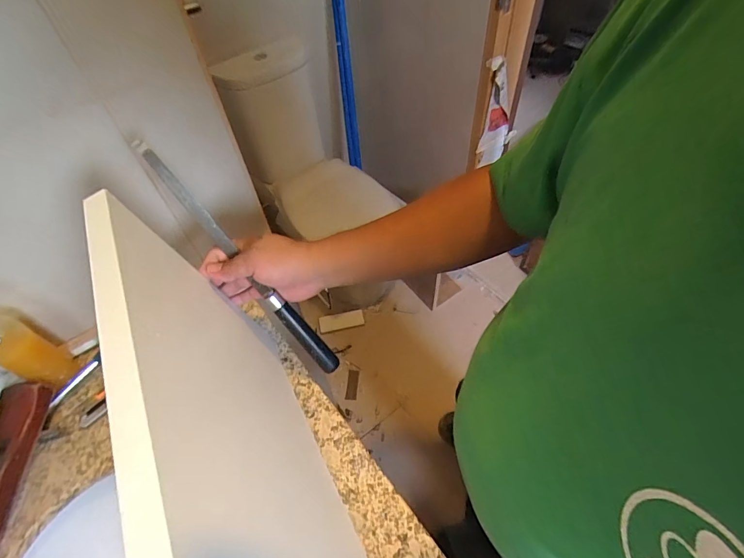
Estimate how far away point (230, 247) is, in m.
0.44
